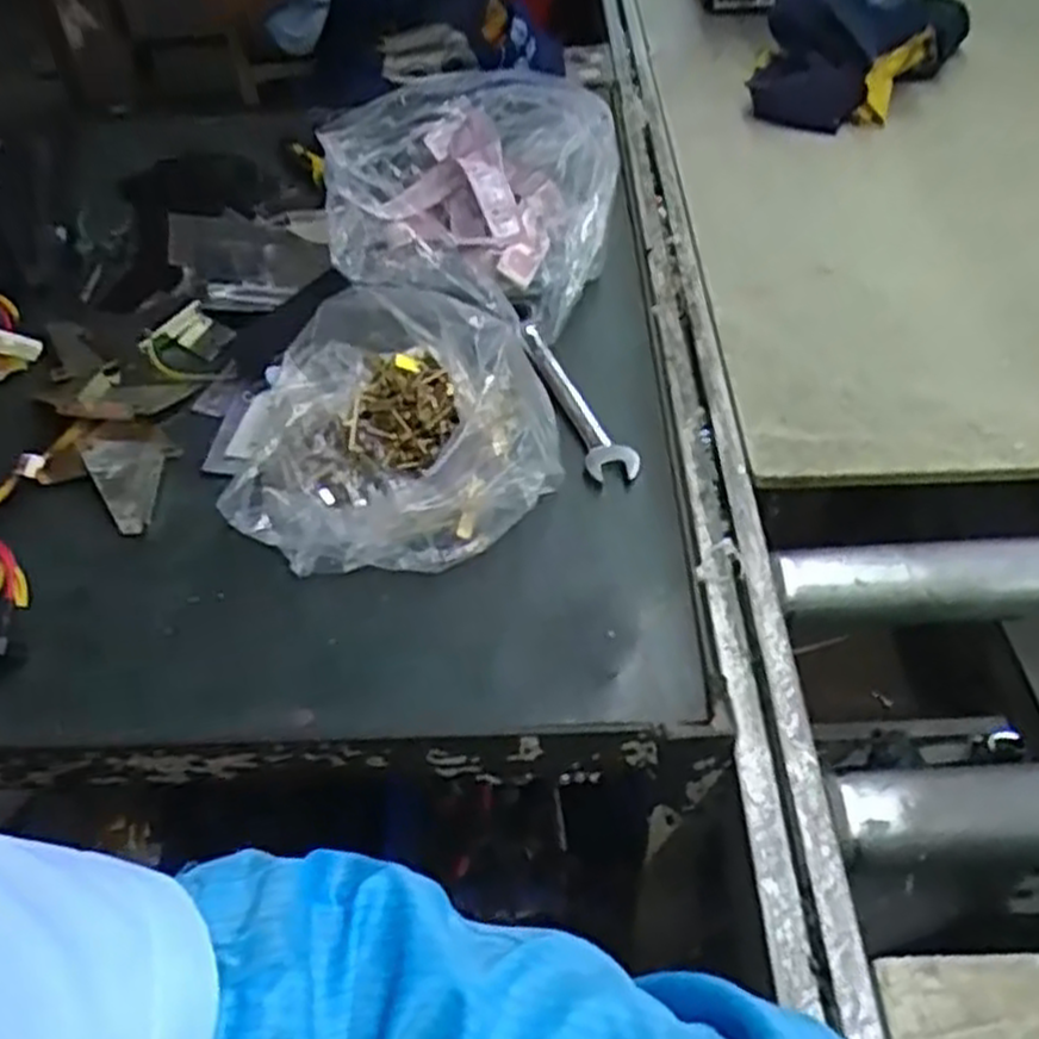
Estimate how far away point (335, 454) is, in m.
0.518
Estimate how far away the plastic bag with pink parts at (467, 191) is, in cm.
70.4
